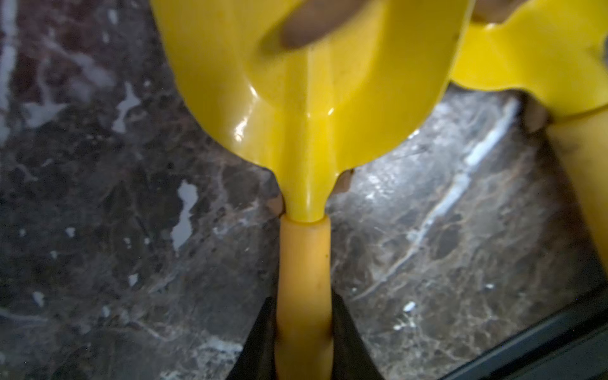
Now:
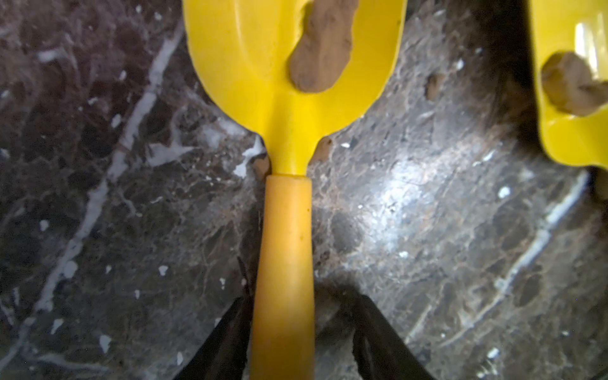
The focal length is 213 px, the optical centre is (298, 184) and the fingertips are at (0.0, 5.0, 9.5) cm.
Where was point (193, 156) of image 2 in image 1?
[68, 114]
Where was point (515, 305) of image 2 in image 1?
[431, 258]
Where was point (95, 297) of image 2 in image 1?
[18, 258]
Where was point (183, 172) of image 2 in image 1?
[63, 131]
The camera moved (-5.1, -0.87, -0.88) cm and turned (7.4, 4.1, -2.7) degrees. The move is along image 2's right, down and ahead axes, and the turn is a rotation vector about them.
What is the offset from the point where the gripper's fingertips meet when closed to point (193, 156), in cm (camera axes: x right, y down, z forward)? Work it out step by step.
Same point in image 1: (68, 114)
Lens distortion: small
With the camera's turn undone = (68, 114) rotated by (-7.4, -4.1, 2.7) degrees = (45, 127)
Shift in x = 45 - 193 = -148 px
Pixels from centre = 45 - 298 = -253 px
Depth = (focal length × move right - pixels from centre × move ahead) / shift = (213 × (-5.1) - (-253) × (-0.88)) / (-148) = (-1086.3 - 222.64) / (-148) = -1308.94 / (-148) = 8.8 cm
Right of the camera = (x - centre x) × depth / focal length = (193 - 298) × 8.8 / 213 = -4.3 cm
Down from the camera = (y - centre y) × depth / focal length = (156 - 184) × 8.8 / 213 = -1.2 cm
Offset = (right, down, depth) - fingertips = (-4.3, -1.2, 8.8) - (0.0, 5.0, 9.5) = (-4.3, -6.2, -0.7) cm
Between the fingers? no
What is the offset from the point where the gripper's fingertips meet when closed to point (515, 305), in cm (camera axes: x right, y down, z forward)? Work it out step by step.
Same point in image 1: (431, 258)
Lens distortion: small
With the camera's turn undone = (431, 258) rotated by (-7.4, -4.1, 2.7) degrees = (413, 293)
Shift in x = 413 - 515 = -102 px
Pixels from centre = 413 - 298 = 115 px
Depth = (focal length × move right - pixels from centre × move ahead) / shift = (213 × (-5.1) - 115 × (-0.88)) / (-102) = (-1086.3 - (-101.2)) / (-102) = -985.1 / (-102) = 9.7 cm
Right of the camera ≈ 9.9 cm
Down from the camera ≈ 5.2 cm
Offset = (right, down, depth) - fingertips = (9.9, 5.2, 9.7) - (0.0, 5.0, 9.5) = (9.9, 0.2, 0.2) cm
Between the fingers? no
